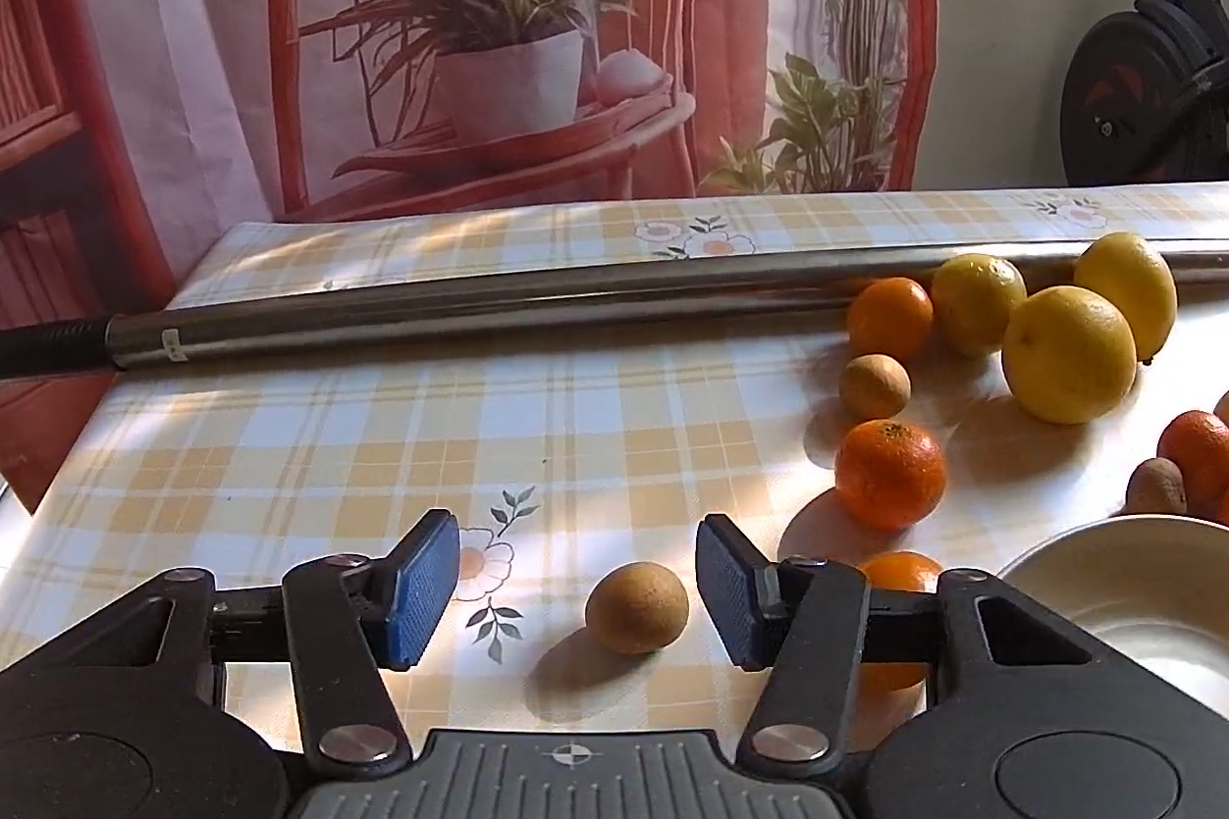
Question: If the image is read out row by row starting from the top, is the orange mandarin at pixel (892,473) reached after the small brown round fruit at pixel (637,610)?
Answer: No.

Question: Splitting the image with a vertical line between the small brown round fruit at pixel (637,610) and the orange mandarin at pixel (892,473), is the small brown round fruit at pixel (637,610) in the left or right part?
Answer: Left.

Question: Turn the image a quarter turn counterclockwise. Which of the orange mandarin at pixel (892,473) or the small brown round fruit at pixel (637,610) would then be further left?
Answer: The orange mandarin.

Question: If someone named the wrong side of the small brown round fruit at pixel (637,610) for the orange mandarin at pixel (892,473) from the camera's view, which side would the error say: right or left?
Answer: Left.

